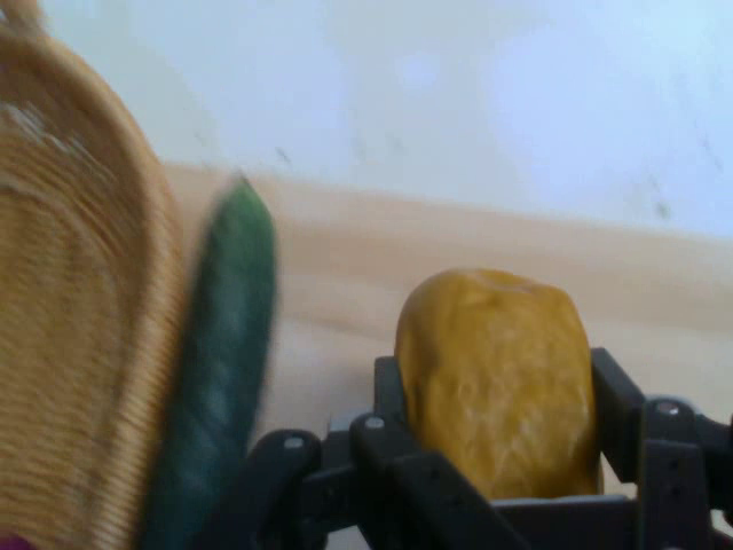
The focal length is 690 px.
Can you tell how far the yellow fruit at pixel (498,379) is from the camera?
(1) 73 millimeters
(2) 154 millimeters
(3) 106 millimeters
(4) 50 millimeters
2
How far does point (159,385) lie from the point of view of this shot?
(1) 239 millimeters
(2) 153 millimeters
1
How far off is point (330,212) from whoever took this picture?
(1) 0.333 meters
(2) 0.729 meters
1
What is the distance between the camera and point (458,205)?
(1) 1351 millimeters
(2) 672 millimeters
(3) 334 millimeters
3
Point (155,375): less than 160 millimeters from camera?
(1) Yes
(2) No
2
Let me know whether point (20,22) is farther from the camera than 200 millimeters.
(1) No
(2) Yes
2
